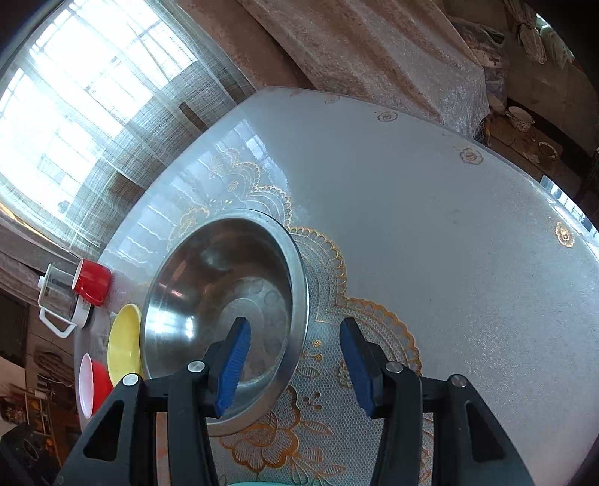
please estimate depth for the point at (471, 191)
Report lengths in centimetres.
14.8 centimetres or so.
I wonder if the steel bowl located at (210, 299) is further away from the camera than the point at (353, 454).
Yes
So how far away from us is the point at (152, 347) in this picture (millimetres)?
I'd say 162 millimetres.
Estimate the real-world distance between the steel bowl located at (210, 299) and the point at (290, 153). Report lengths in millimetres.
It's about 205 millimetres.
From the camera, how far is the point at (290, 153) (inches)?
Maybe 10.9 inches.
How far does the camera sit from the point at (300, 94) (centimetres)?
Maybe 36.7 centimetres.
